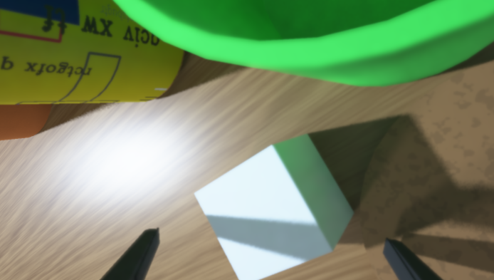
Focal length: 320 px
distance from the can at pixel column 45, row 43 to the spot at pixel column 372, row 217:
11 centimeters
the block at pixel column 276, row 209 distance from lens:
9 centimeters
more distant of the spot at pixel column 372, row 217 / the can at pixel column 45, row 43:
the spot at pixel column 372, row 217
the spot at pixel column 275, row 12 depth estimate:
11 centimeters
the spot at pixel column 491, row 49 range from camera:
9 centimeters
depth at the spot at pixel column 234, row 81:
13 centimeters
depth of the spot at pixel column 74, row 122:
18 centimeters
